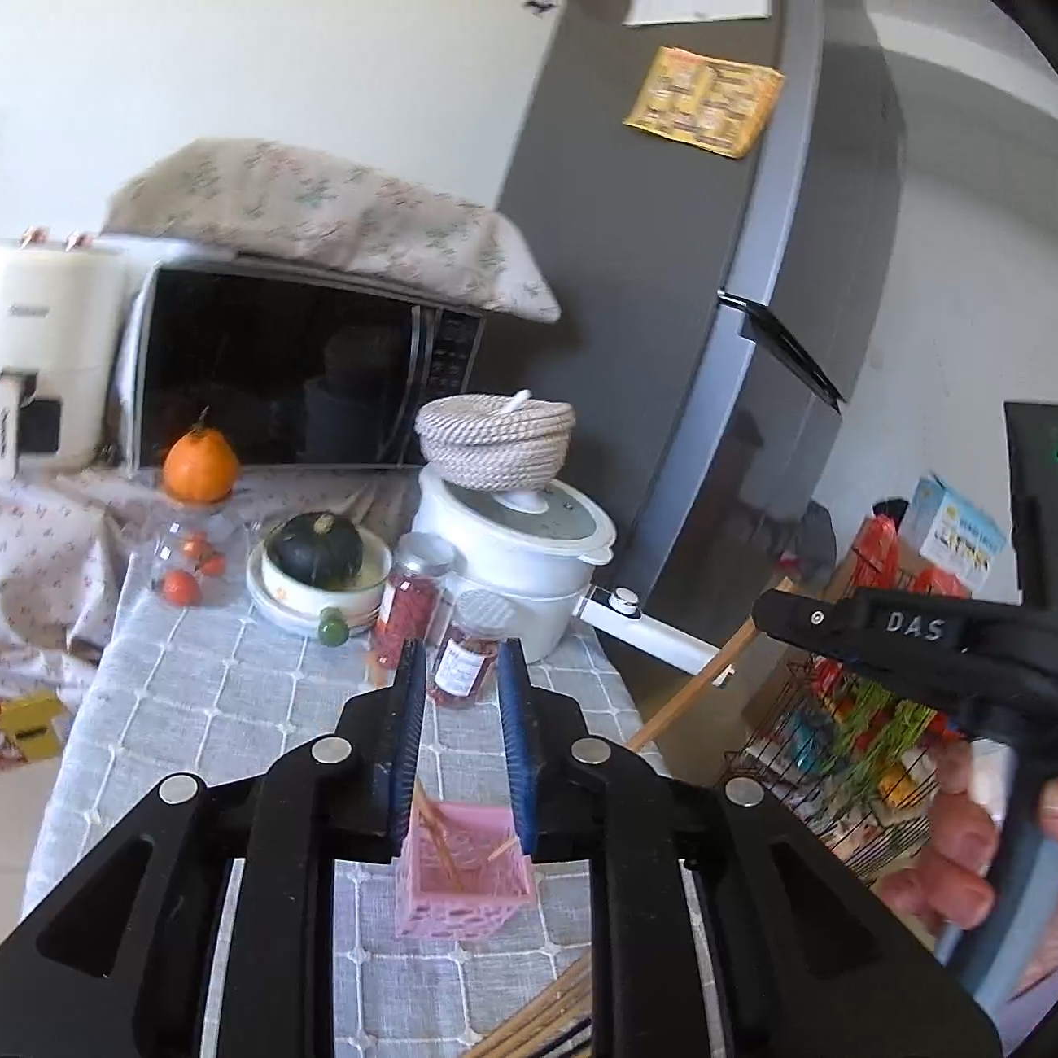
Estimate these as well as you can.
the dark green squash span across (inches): 4.3
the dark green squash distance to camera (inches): 21.1
